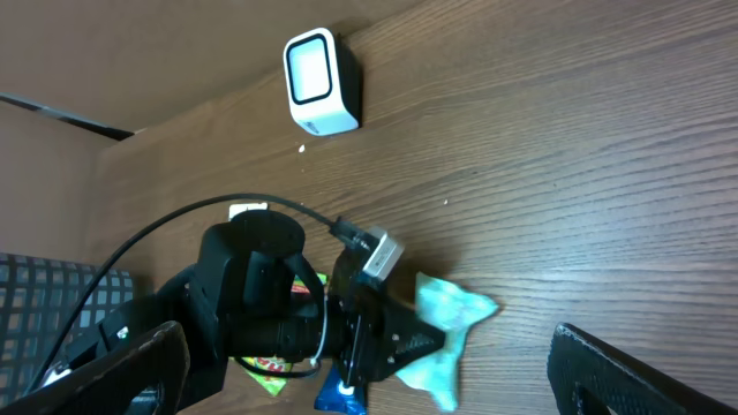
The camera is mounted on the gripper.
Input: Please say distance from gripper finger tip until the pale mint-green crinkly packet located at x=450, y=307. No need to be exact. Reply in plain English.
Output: approx 0.33 m
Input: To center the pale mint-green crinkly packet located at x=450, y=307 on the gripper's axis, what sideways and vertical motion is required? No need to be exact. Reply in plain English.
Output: Shift 0.09 m right and 0.19 m down.
